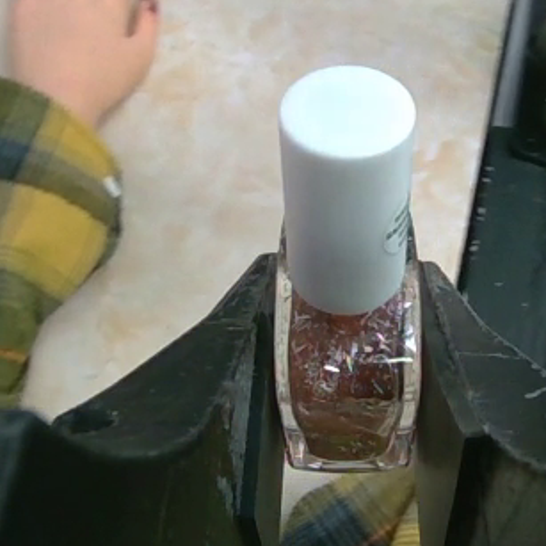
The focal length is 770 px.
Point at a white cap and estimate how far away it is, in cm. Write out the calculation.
Pixel: (347, 118)
Edge pixels: (283, 190), (409, 190)
Size in the image = 409 - 283 = 126 px
Physical size: about 1.5 cm
Depth = focal length * physical size / size in the image = 770 * 1.5 / 126 = 9.2 cm
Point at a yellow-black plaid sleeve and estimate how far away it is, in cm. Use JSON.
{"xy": [6, 226], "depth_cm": 36.3}
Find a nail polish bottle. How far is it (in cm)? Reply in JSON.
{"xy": [347, 262], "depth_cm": 9.5}
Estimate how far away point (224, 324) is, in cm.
10.7
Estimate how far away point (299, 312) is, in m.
0.108
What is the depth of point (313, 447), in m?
0.111
